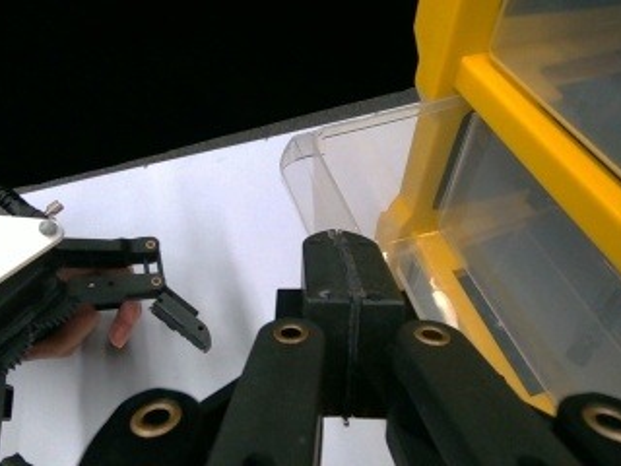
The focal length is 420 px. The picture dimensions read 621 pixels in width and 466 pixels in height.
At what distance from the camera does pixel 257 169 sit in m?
0.42

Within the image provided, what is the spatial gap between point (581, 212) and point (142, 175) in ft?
1.23

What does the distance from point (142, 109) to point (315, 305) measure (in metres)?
0.77

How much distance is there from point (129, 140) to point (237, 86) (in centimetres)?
23.1

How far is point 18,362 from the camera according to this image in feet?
0.65

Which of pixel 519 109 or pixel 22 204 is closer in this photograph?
pixel 519 109

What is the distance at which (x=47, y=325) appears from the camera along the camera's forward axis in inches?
7.99

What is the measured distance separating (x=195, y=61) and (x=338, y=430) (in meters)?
0.64

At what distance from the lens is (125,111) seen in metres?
0.74

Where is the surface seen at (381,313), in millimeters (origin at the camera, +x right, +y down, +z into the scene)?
(13, 15, 77)

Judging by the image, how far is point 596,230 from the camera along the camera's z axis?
4.26 inches

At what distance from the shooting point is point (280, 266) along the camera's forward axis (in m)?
0.35

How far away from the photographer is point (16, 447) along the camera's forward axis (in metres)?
0.26

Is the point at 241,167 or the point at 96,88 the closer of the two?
the point at 241,167

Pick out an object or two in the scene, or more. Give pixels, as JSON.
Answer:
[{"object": "clear plastic drawer", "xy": [350, 175]}]

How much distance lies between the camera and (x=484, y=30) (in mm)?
135

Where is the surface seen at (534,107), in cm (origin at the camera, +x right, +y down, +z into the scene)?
(6.5, -3.7, 12.5)

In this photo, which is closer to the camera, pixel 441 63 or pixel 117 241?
pixel 441 63
